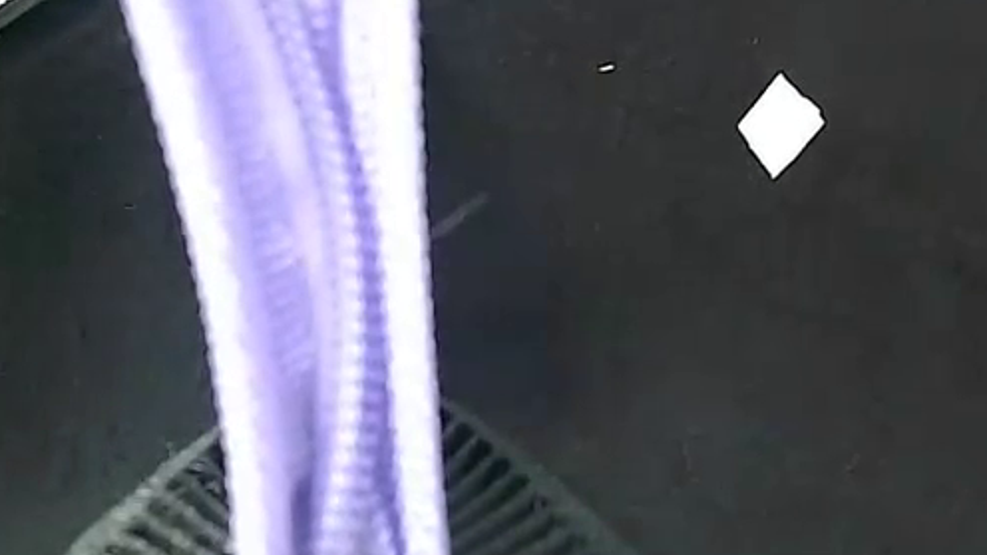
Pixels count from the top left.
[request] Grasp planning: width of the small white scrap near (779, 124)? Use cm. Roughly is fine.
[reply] 2 cm.
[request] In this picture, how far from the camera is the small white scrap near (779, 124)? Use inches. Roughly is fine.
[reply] 11 in.
